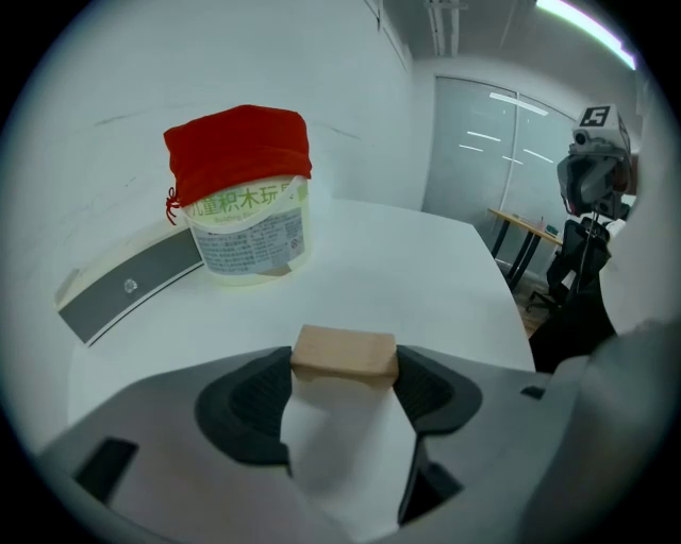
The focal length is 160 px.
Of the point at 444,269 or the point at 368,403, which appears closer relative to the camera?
the point at 368,403

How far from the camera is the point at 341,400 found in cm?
8.8

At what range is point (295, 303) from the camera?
16.0 cm

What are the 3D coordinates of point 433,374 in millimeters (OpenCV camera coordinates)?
(36, 41, 52)

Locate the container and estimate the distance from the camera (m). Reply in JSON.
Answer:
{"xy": [247, 230], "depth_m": 0.144}

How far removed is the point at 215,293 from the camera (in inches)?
6.44

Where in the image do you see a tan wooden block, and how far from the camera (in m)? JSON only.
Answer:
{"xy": [345, 353], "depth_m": 0.083}

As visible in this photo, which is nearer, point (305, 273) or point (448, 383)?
point (448, 383)

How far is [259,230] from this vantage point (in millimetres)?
151

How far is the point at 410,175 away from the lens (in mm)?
1790

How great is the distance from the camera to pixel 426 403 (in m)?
0.052

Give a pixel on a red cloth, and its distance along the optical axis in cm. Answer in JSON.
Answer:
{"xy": [238, 149], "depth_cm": 10.6}

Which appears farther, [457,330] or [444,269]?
[444,269]

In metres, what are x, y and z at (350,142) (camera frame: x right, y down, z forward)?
(0.038, -0.633, 0.665)

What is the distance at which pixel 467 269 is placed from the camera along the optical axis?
0.225 metres

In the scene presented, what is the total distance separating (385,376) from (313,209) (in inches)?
19.89

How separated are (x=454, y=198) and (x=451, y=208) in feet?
0.513

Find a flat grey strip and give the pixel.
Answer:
[128, 285]

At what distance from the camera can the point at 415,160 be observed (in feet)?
5.940

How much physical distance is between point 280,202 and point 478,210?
8.399 feet

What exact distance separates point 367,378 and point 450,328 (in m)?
0.109
